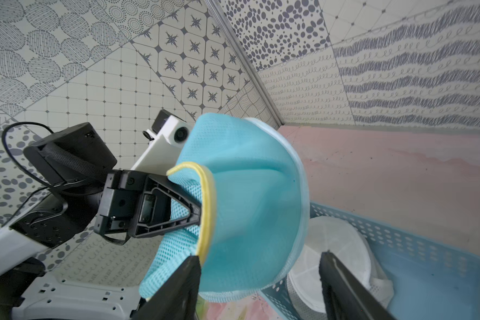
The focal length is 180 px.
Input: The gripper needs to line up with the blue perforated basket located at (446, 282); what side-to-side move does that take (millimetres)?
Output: 299 millimetres to the right
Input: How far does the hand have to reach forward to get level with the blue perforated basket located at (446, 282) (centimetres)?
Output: approx. 11.8 centimetres
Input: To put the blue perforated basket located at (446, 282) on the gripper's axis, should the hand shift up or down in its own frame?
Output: down
